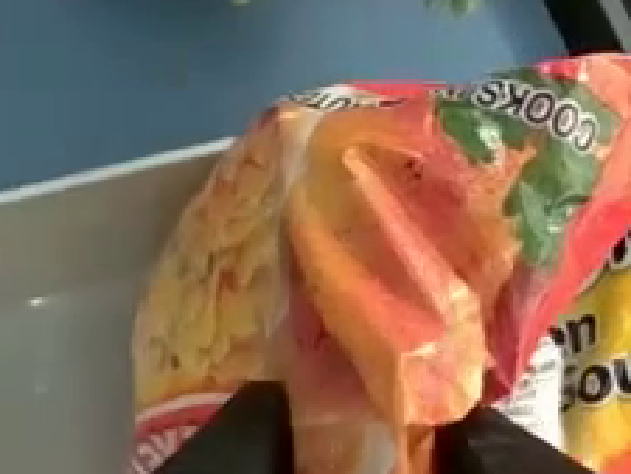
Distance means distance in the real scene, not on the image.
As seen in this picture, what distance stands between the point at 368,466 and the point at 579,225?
0.107ft

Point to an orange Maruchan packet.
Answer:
(346, 253)

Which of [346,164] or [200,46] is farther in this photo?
[200,46]

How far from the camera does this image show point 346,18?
23.8 centimetres

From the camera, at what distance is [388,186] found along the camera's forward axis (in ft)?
0.298

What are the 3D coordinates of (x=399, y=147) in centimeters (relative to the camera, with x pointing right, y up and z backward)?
(0.8, 0.9, -9.1)

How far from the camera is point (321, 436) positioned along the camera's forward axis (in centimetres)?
8.5

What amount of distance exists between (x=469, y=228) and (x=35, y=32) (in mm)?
152

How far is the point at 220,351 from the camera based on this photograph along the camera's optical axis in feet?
0.340

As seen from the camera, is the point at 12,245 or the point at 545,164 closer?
the point at 545,164

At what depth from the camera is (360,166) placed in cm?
9.2

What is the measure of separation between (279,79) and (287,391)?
0.481 ft

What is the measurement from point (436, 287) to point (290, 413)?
0.066 feet

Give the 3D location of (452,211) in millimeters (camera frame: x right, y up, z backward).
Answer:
(13, 2, -88)

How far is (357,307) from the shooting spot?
84 mm

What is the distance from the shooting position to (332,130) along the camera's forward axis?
0.096 meters

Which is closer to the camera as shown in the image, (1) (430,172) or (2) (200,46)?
(1) (430,172)

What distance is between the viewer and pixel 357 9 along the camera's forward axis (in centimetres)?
24.0
